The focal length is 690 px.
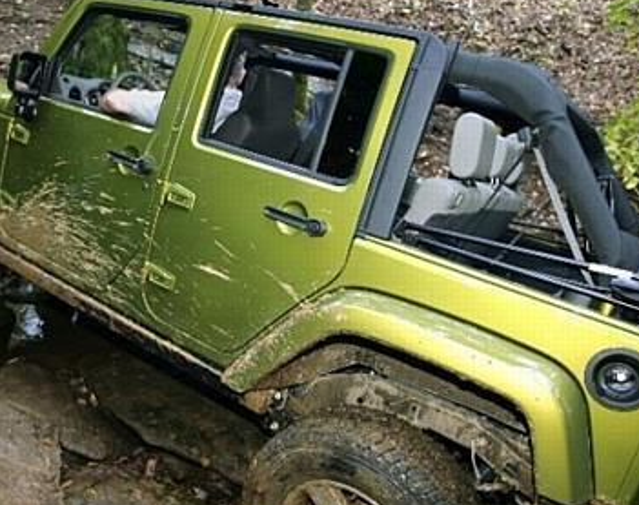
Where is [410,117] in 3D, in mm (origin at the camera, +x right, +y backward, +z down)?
(328, -2455, -482)

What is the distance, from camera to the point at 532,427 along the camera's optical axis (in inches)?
81.1

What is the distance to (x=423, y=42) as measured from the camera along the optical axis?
8.13 feet

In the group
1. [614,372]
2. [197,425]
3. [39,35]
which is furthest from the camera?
[39,35]

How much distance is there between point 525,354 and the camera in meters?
2.15

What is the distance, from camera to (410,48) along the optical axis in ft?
8.16

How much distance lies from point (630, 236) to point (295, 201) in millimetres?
1402

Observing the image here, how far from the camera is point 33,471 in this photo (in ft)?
9.68

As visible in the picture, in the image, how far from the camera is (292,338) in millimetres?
2557

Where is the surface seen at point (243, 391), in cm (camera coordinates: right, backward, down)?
(-30, -274, 55)

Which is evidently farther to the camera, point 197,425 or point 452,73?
point 197,425

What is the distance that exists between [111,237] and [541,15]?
8.73 meters

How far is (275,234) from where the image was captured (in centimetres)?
264

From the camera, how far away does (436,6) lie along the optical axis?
1043cm

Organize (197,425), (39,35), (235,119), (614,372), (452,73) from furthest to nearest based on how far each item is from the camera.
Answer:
(39,35)
(197,425)
(235,119)
(452,73)
(614,372)

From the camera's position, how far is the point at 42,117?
132 inches

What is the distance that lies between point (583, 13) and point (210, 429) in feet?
29.4

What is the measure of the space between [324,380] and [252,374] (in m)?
0.29

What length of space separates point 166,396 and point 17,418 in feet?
2.53

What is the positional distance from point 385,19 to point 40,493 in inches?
356

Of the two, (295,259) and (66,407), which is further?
(66,407)

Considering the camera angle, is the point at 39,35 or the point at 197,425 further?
the point at 39,35

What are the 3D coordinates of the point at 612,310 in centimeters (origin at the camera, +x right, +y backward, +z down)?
(107, -246, 21)
